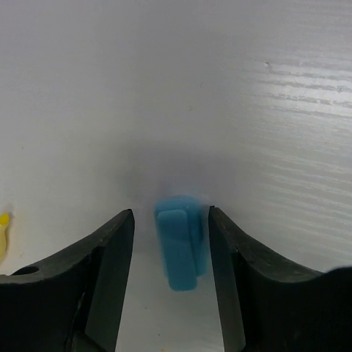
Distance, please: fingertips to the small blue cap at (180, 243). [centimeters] around 1.5cm
